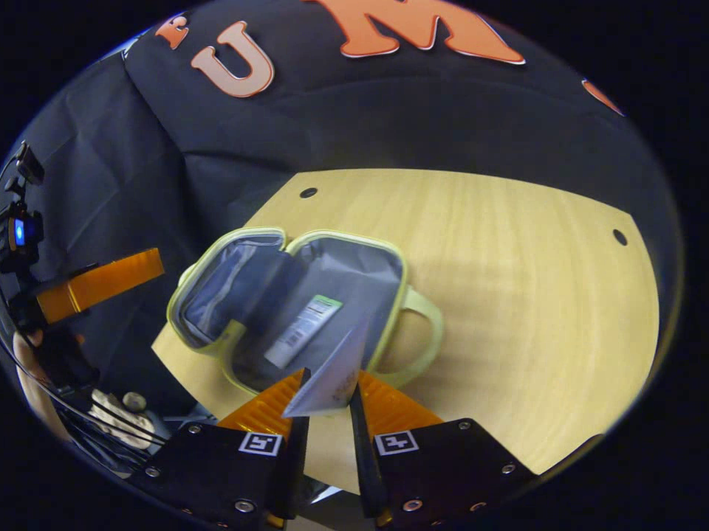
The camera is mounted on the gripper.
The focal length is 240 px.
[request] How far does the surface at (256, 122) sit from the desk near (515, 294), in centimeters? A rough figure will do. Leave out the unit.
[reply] 77
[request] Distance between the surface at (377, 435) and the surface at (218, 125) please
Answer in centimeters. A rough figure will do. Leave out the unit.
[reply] 85
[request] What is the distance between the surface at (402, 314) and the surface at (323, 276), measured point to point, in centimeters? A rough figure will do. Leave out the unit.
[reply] 17
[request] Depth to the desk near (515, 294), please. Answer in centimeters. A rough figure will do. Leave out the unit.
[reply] 32
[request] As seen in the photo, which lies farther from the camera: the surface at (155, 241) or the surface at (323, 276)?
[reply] surface at (155, 241)
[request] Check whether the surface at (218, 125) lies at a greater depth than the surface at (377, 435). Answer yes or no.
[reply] Yes
